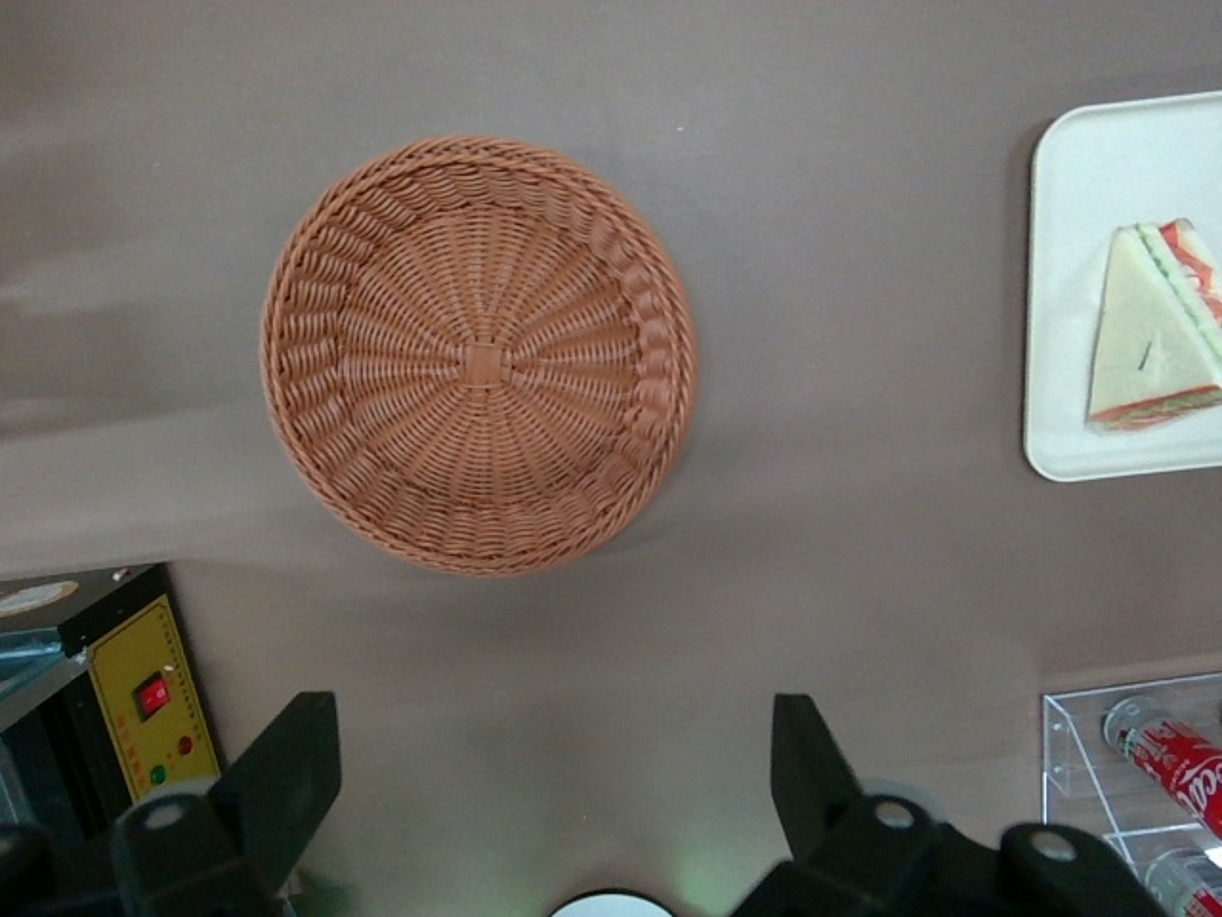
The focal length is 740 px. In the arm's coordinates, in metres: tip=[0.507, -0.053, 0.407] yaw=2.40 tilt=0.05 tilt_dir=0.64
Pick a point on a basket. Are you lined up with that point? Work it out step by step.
Basket: at (480, 352)
Going straight down, the gripper lands at: (601, 426)
Gap right in the picture: about -0.087 m
Gap up in the picture: about 0.056 m
Picture right, in the arm's axes = (cos(yaw), sin(yaw)) = (cos(2.40), sin(2.40)) = (-0.737, 0.675)
Picture up, in the arm's axes = (-sin(yaw), cos(yaw)) = (-0.675, -0.737)
Move = gap right * picture right + gap up * picture up = -0.087 * (-0.737, 0.675) + 0.056 * (-0.675, -0.737) = (0.026, -0.100) m
New position = tip + move = (0.507, -0.053) + (0.026, -0.100) = (0.533, -0.153) m
Length of the move = sqrt(0.026^2 + (-0.100)^2) = 0.103 m
Lined up (within 0.02 m)? 0.103 >= 0.02, so no
